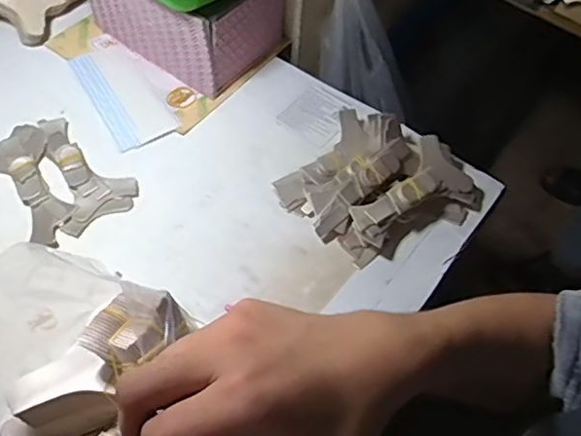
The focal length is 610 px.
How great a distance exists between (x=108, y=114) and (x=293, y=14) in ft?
1.046

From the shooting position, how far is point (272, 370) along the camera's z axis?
27.6 cm

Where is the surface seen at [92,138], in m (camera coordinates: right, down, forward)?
(-0.283, -0.114, 0.867)

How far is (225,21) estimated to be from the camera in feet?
2.695

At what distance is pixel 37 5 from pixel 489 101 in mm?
1373

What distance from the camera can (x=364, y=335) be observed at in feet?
1.037

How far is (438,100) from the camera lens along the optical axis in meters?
1.963

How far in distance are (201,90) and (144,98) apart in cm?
8.6

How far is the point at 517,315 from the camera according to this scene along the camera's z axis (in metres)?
0.414

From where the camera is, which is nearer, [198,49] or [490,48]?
[198,49]

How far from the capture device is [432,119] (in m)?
1.957

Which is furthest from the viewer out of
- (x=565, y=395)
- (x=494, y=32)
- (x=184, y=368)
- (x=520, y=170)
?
(x=520, y=170)

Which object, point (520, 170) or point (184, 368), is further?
point (520, 170)

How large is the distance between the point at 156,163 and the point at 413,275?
0.375m

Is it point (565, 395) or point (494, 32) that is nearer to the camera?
point (565, 395)

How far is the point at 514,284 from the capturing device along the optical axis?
1612mm

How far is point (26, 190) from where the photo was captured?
2.596ft

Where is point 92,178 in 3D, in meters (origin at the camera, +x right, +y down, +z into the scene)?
(-0.261, -0.052, 0.800)

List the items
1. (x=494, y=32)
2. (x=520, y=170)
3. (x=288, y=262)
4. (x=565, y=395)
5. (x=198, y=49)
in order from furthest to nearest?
(x=520, y=170), (x=494, y=32), (x=198, y=49), (x=288, y=262), (x=565, y=395)

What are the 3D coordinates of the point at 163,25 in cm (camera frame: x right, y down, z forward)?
(-17.9, -26.9, 85.2)

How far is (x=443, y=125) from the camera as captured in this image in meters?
2.032

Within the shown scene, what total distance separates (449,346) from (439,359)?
1.1 cm

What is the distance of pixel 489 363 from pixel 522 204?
1559 millimetres
